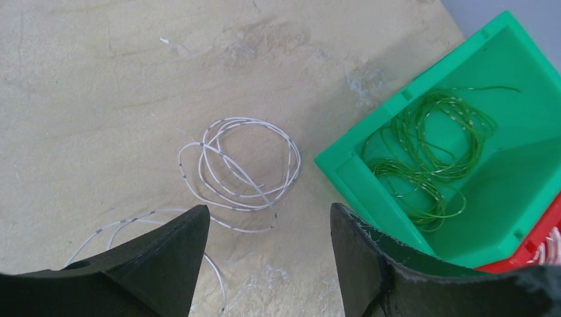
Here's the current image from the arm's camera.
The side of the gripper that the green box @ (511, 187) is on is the right.
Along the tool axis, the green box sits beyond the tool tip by 1.9 inches.
